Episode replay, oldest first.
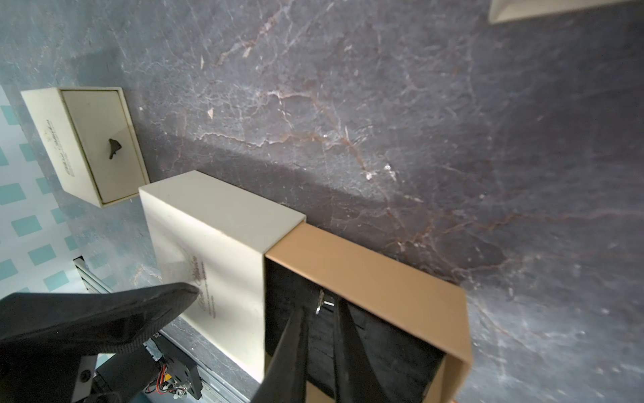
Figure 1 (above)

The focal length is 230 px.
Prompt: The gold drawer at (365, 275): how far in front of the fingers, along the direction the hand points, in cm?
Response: 0.5 centimetres

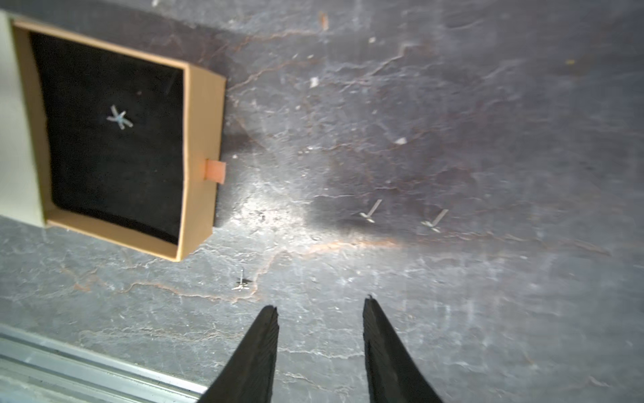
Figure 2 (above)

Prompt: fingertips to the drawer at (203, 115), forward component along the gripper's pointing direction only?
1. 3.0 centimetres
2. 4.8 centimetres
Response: 2

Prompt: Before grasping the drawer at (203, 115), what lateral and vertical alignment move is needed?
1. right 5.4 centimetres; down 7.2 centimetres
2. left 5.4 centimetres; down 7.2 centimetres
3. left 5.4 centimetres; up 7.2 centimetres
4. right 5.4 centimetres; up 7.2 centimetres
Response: 3

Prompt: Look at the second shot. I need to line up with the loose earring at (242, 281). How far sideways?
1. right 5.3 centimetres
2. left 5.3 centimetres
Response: 2

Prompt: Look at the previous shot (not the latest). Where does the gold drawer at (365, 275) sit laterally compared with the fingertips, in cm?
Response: right 1.9 centimetres

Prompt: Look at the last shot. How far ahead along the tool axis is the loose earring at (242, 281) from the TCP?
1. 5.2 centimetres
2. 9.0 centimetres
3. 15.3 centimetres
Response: 1

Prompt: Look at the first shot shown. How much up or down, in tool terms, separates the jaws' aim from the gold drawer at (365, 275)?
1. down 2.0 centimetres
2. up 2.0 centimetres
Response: 2

